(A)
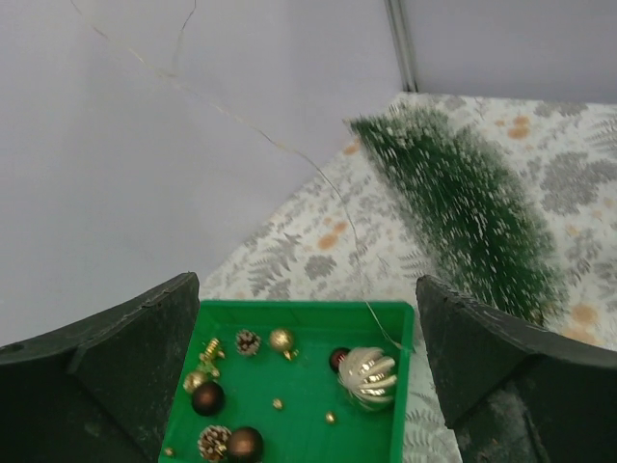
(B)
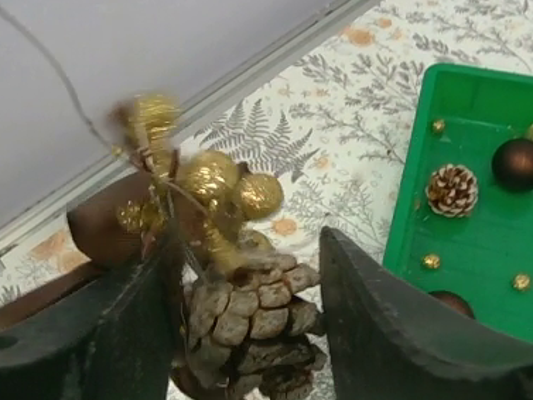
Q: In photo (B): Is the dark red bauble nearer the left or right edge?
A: right
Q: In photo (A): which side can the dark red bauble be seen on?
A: left
